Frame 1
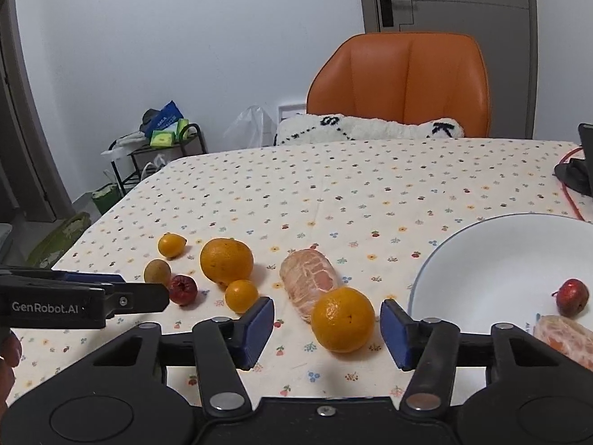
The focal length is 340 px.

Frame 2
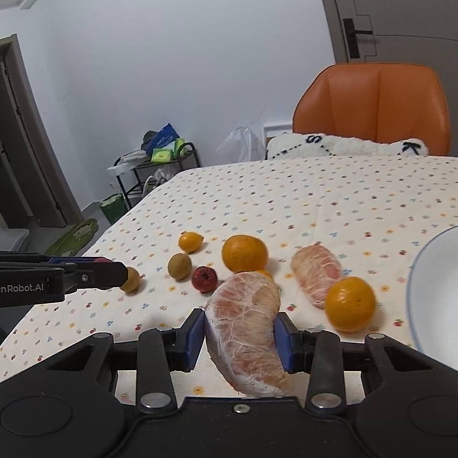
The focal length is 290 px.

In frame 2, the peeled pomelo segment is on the right.
